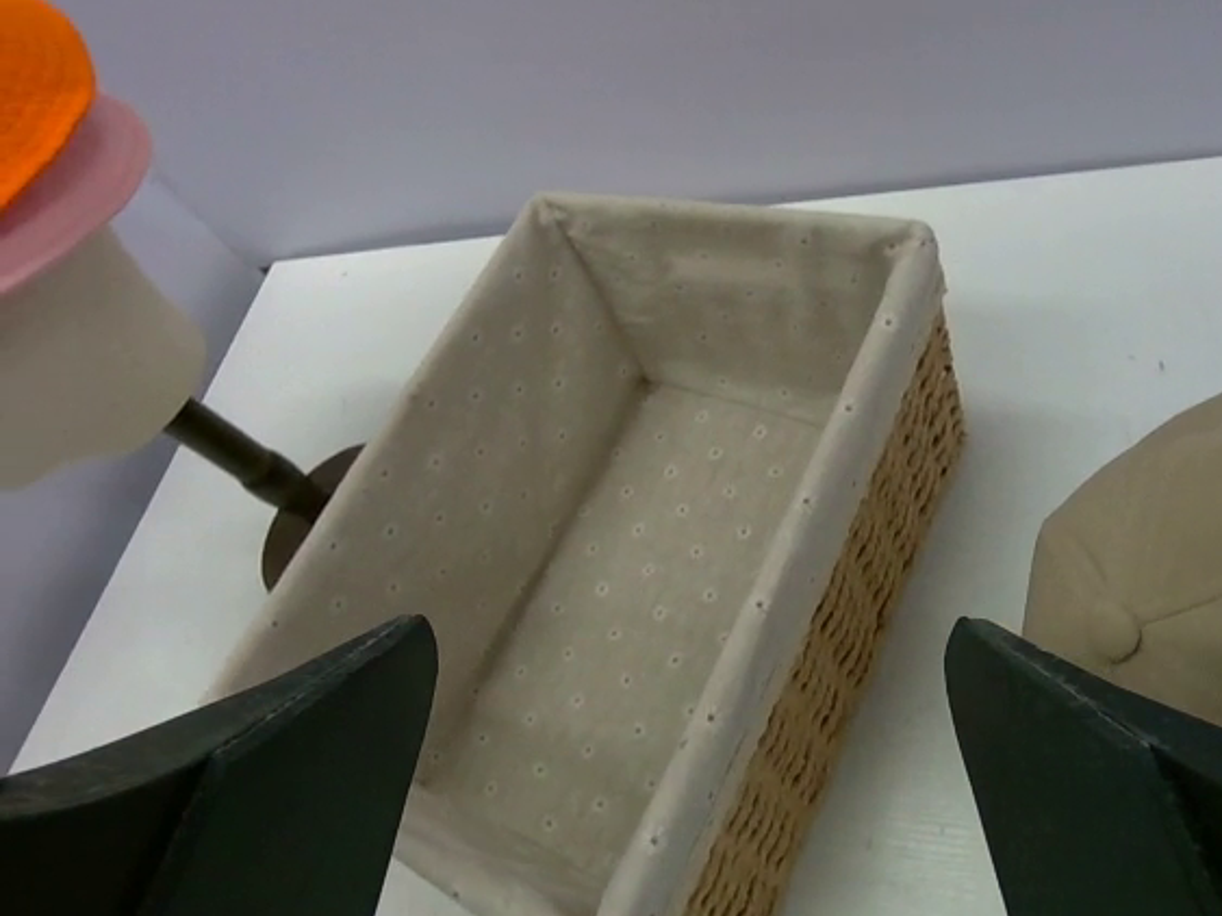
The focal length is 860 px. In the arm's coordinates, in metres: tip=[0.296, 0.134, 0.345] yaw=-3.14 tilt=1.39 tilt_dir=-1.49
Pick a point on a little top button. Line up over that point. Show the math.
Little top button: at (1116, 637)
Spot straight below the gripper: (932, 863)
Gap right in the picture ≈ 0.083 m
Gap up in the picture ≈ 0.031 m
Picture right, in the arm's axes = (cos(yaw), sin(yaw)) = (cos(-3.14), sin(-3.14)) = (-1.000, -0.002)
Picture up, in the arm's axes = (-sin(yaw), cos(yaw)) = (0.002, -1.000)
Move = gap right × picture right + gap up × picture up = 0.083 × (-1.000, -0.002) + 0.031 × (0.002, -1.000) = (-0.083, -0.031) m
Goal = tip + move = (0.296, 0.134) + (-0.083, -0.031) = (0.213, 0.103) m
Length of the move = √((-0.083)² + (-0.031)²) = 0.089 m
Lined up before moving (within 0.02 m)? 0.089 ≥ 0.02, so no
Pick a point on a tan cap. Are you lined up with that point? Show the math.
Tan cap: at (1212, 571)
Spot straight below the gripper: (932, 863)
Gap right in the picture ≈ 0.108 m
Gap up in the picture ≈ 0.041 m
Picture right, in the arm's axes = (cos(yaw), sin(yaw)) = (cos(-3.14), sin(-3.14)) = (-1.000, -0.002)
Picture up, in the arm's axes = (-sin(yaw), cos(yaw)) = (0.002, -1.000)
Move = gap right × picture right + gap up × picture up = 0.108 × (-1.000, -0.002) + 0.041 × (0.002, -1.000) = (-0.108, -0.041) m
Goal = tip + move = (0.296, 0.134) + (-0.108, -0.041) = (0.188, 0.093) m
Length of the move = √((-0.108)² + (-0.041)²) = 0.116 m
Lined up (within 0.02 m)? 0.116 ≥ 0.02, so no
